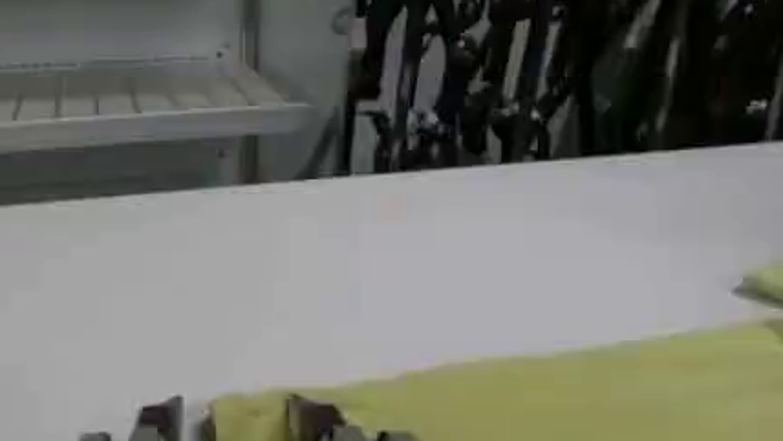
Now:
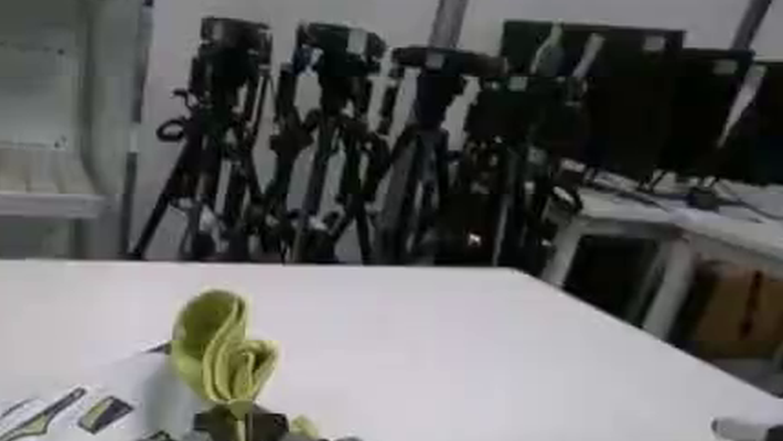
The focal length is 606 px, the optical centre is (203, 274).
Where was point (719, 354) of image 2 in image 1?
out of view
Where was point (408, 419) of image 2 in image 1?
out of view
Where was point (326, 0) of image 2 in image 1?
out of view
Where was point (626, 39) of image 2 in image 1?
out of view
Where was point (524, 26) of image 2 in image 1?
out of view
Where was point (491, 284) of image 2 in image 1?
out of view
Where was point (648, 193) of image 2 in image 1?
out of view
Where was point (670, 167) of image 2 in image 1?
out of view
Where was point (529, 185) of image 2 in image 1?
out of view
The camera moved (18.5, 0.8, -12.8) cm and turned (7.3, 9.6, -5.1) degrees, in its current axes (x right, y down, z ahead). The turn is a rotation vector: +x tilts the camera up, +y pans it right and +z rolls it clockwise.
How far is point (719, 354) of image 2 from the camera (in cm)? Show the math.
Same point in image 1: out of view, so can't triangulate
Depth: about 189.3 cm
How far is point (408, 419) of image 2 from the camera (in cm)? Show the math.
Same point in image 1: out of view, so can't triangulate
Depth: about 42.6 cm
